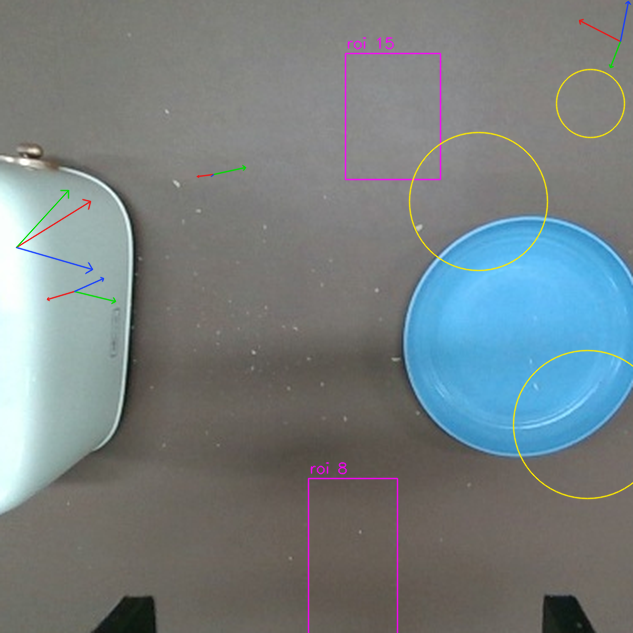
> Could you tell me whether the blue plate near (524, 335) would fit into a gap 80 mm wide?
no
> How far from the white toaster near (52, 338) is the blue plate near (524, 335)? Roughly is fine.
352 mm
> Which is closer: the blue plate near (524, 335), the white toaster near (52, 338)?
the white toaster
